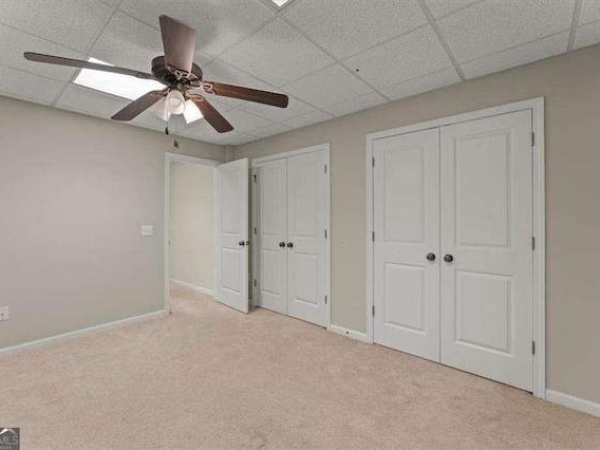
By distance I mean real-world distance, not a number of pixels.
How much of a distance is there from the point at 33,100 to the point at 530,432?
4536 millimetres

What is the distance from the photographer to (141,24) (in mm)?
1673

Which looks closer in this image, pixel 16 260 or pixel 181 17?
pixel 181 17

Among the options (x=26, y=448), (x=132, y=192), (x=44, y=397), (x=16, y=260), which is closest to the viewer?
(x=26, y=448)

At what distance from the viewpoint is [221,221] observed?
4.36m

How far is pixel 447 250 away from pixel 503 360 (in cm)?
88

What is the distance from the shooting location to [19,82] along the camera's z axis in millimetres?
2338

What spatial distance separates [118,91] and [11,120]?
104 centimetres

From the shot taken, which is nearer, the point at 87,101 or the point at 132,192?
the point at 87,101

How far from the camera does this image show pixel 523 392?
2.19 metres

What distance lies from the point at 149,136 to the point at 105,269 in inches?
64.2

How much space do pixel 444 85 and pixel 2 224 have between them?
157 inches

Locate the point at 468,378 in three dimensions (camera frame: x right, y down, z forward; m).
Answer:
(1.29, 1.18, 2.37)

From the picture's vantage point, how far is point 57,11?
156 cm

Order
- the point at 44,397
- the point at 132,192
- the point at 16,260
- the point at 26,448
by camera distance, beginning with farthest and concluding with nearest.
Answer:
the point at 132,192, the point at 16,260, the point at 44,397, the point at 26,448

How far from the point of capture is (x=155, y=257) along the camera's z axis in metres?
3.71

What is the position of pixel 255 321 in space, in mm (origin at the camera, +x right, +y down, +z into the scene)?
(-541, 1158, 3619)

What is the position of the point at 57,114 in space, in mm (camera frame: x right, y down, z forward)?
(-2392, -1087, 2919)

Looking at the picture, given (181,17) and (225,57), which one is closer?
(181,17)

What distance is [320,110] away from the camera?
9.98ft

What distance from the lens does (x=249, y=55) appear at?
78.9 inches

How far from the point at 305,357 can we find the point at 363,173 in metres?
1.83

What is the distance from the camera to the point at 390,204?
288cm
